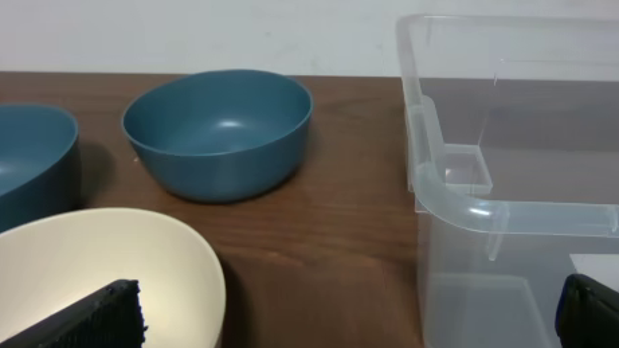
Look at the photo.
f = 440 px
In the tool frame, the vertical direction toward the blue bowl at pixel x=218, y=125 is down.
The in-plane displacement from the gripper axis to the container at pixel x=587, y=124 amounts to 23.9 centimeters right and 9.4 centimeters down.
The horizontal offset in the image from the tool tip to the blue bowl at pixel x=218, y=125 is 13.3 centimeters left.
